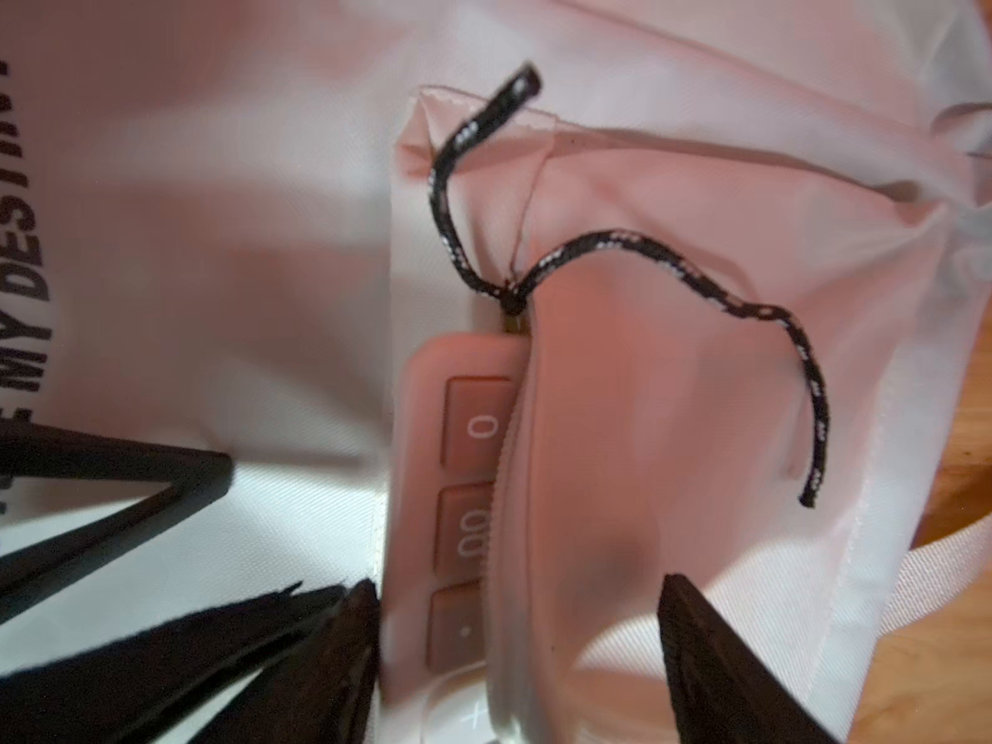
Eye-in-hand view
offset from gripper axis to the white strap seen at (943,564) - 17.9 centimetres to the right, 6.4 centimetres down
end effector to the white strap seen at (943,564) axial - 5.7 centimetres
